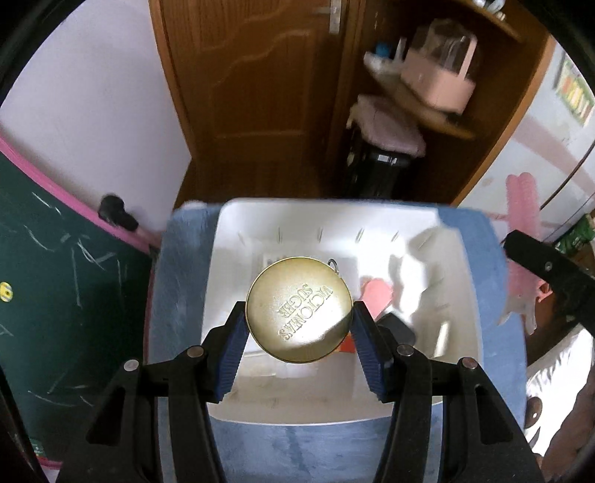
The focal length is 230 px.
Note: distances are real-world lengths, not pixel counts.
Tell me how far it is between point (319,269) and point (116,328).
The distance is about 0.418 m.
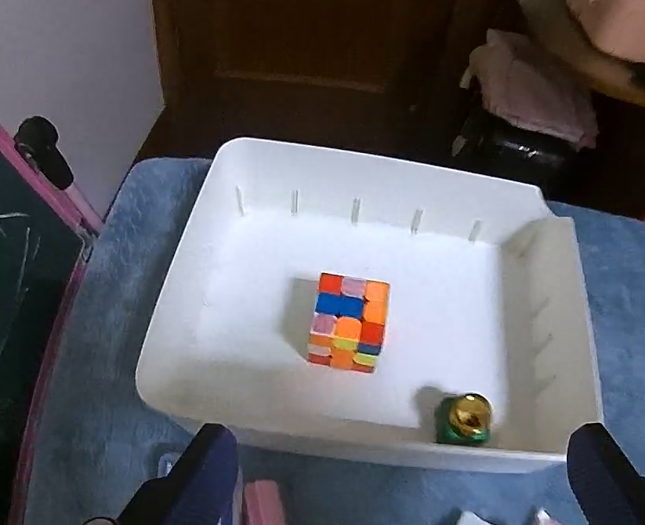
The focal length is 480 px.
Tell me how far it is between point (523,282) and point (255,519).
The distance is about 0.311 m.
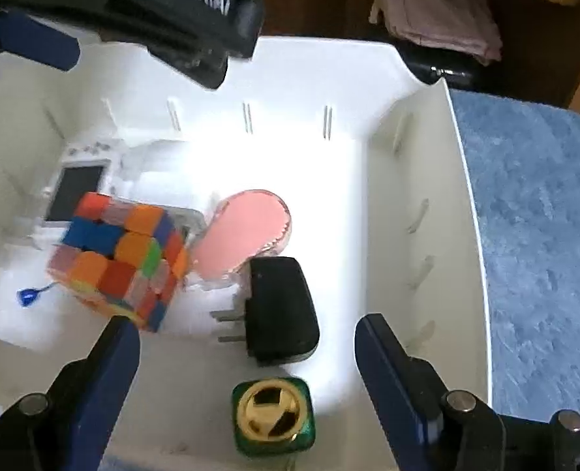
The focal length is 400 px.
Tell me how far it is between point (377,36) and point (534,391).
The distance is about 1.053 m.
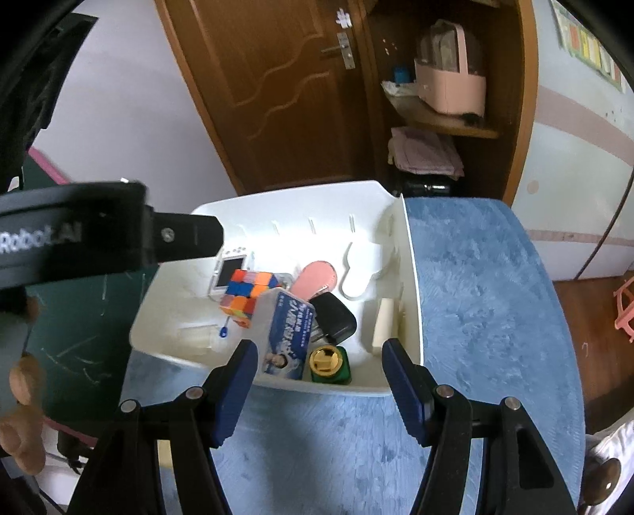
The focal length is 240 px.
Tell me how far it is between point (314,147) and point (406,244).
The distance is about 1.082 m.
